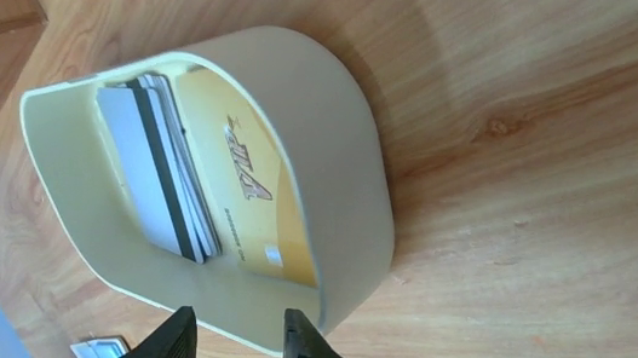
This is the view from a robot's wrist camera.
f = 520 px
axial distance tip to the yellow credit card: 8cm
